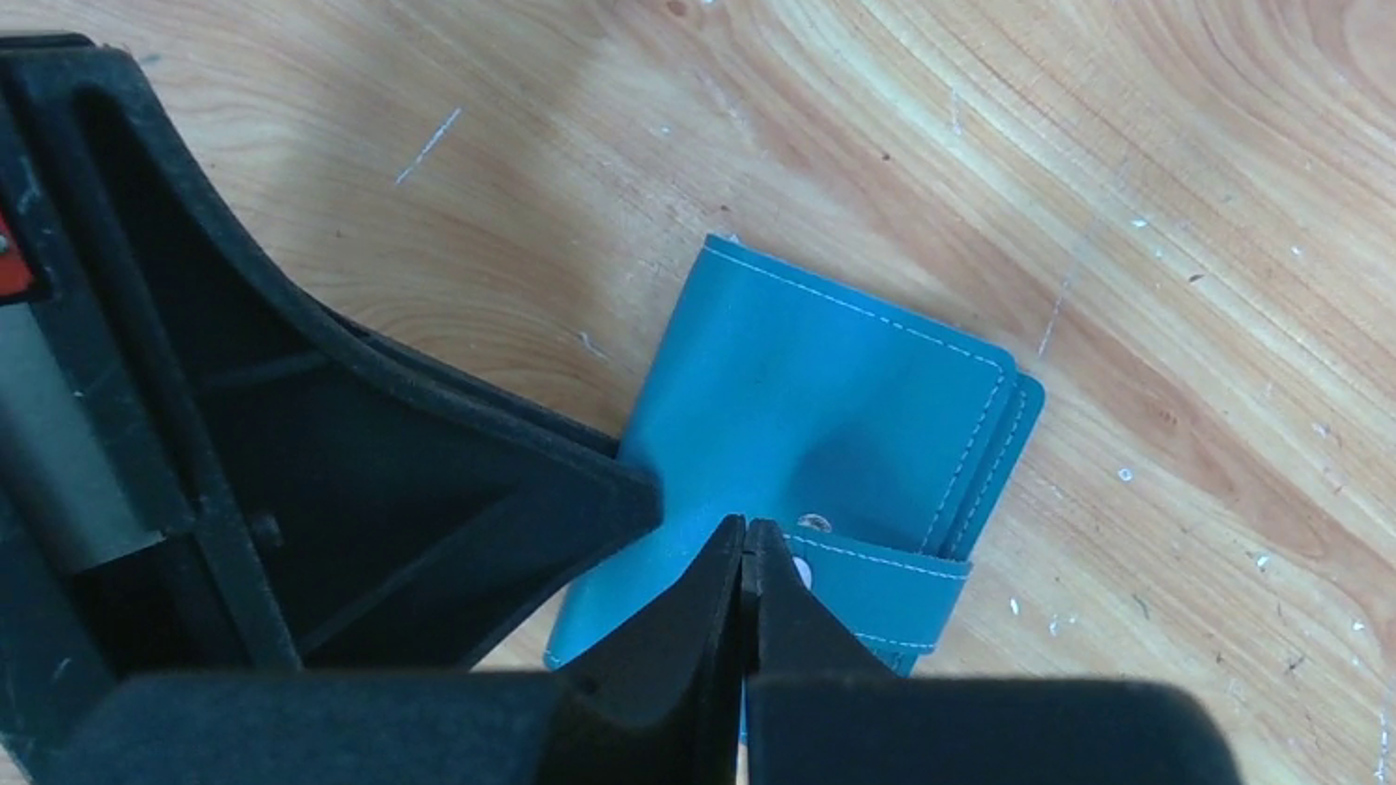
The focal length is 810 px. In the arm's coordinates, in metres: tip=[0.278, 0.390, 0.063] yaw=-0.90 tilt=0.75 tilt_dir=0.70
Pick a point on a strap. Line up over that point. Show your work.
Strap: at (877, 580)
Where the gripper would land: (759, 509)
Offset right in the image ≈ 0.026 m
Offset up in the image ≈ -0.014 m
Image right, in the arm's axes = (cos(yaw), sin(yaw)) = (cos(-0.90), sin(-0.90)) = (0.622, -0.783)
Image up, in the arm's axes = (-sin(yaw), cos(yaw)) = (0.783, 0.622)
Move = offset right · image right + offset up · image up = 0.026 · (0.622, -0.783) + (-0.014) · (0.783, 0.622) = (0.005, -0.029) m
Goal = tip + move = (0.278, 0.390) + (0.005, -0.029) = (0.283, 0.361) m
Length of the move = √(0.005² + (-0.029)²) = 0.029 m
Lined up to begin with (within 0.02 m)? 0.029 ≥ 0.02, so no
